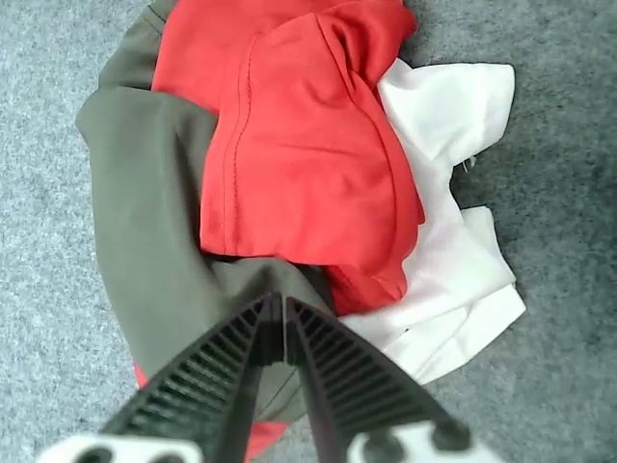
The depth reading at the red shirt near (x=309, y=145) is 19.4 cm.
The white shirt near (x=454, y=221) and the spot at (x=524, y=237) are 5.2 cm apart.
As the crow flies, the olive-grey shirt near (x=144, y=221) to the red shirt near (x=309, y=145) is 9.7 cm.
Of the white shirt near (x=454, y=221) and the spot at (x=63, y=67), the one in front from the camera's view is the white shirt near (x=454, y=221).
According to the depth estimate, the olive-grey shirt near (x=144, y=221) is 22.5 cm from the camera.
